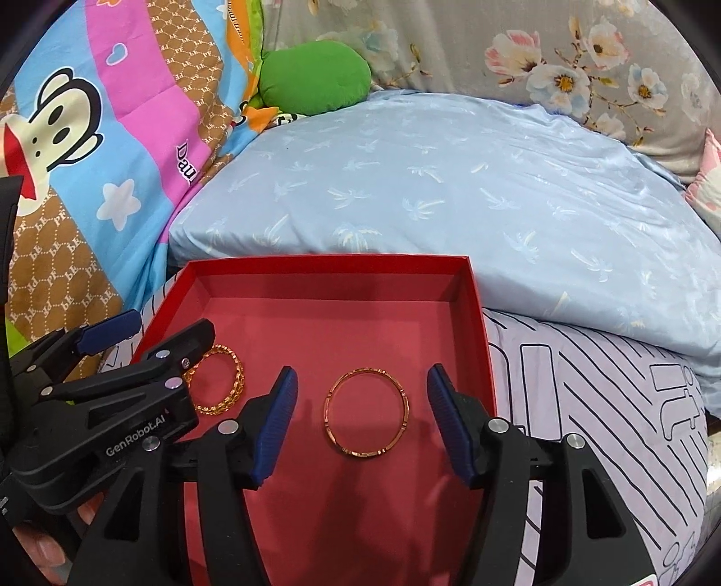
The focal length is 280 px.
Calculate the distance from pixel (482, 287) to the striped sheet at (586, 405). In metres, please.
Answer:
They're about 0.127 meters apart.
closer one? pixel (520, 271) / pixel (532, 394)
Answer:
I'd say pixel (532, 394).
how far away is the striped sheet at (586, 405) from the camera in this shot
In metres, please.
Answer:
0.146 meters or so.
